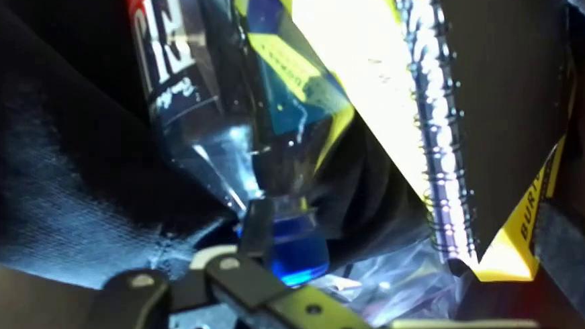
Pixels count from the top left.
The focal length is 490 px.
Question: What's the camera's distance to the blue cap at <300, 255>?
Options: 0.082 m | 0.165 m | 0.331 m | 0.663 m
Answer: 0.165 m

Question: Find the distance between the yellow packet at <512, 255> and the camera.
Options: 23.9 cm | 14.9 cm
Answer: 23.9 cm

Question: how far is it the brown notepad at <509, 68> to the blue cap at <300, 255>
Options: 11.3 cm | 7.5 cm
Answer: 11.3 cm

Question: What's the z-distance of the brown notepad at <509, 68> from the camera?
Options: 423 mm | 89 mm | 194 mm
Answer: 194 mm

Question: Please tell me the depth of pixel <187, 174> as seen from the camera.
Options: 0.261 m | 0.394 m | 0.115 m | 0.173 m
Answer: 0.173 m

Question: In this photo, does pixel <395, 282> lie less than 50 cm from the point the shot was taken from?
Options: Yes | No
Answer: Yes

